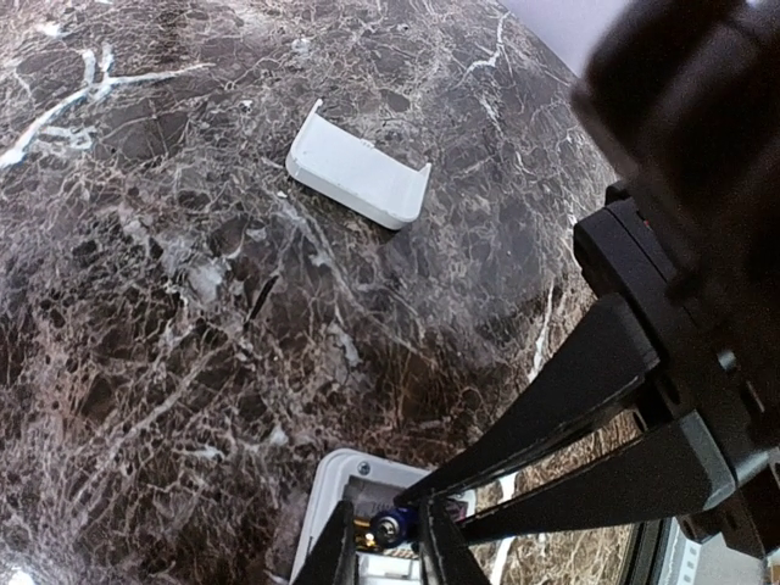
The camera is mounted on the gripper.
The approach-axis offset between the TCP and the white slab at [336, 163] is 99 millimeters.
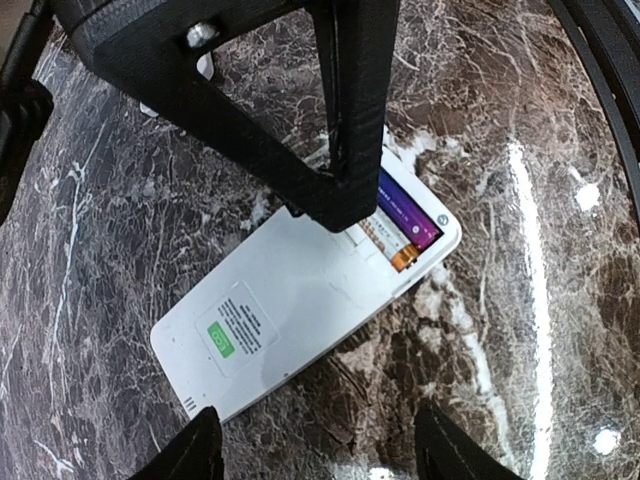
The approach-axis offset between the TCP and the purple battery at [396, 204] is 54 millimeters.
